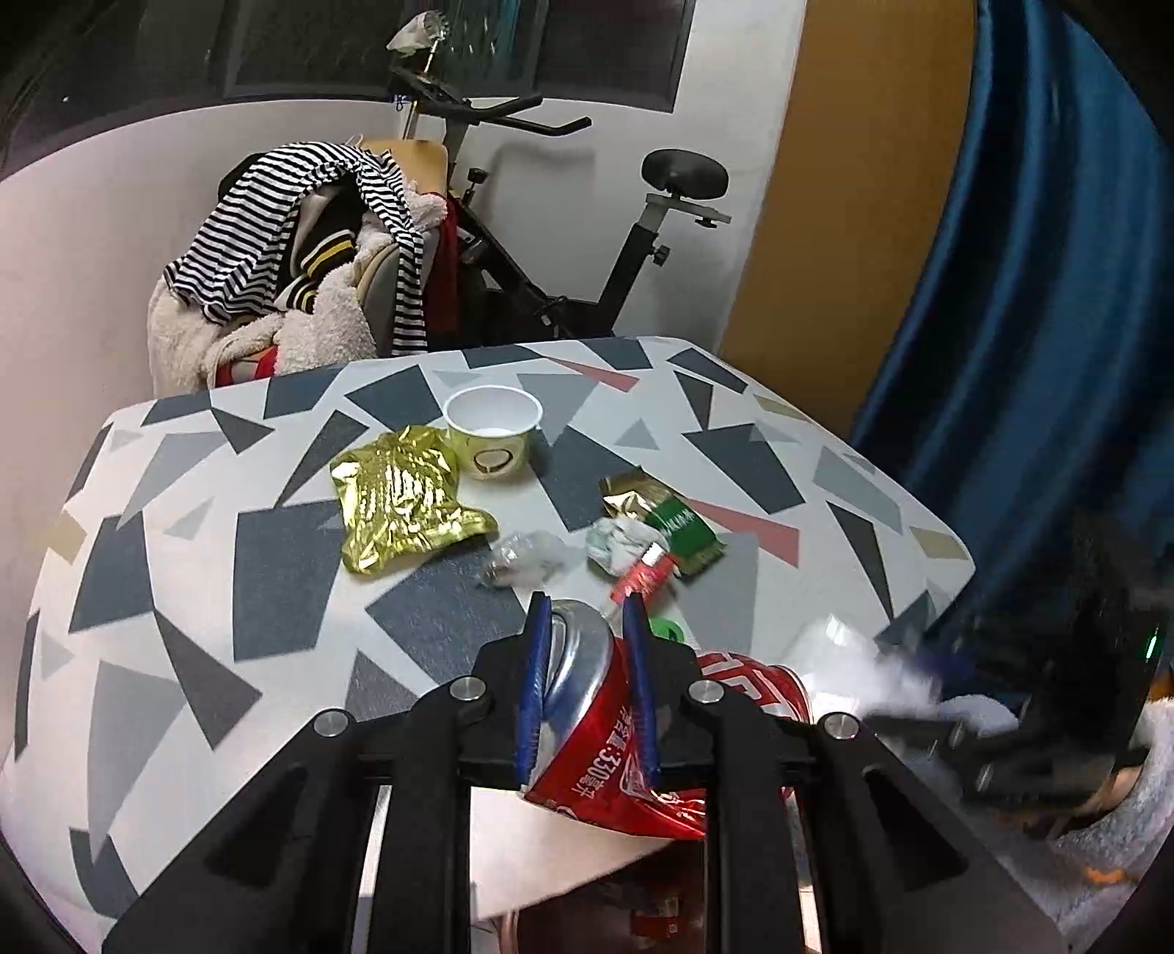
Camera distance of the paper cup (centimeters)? Roughly 35.5 cm
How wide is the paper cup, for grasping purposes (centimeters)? Roughly 6.7 cm
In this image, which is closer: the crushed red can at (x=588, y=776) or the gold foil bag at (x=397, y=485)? The crushed red can
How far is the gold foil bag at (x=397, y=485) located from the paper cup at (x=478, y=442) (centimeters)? Roughly 7.4 cm
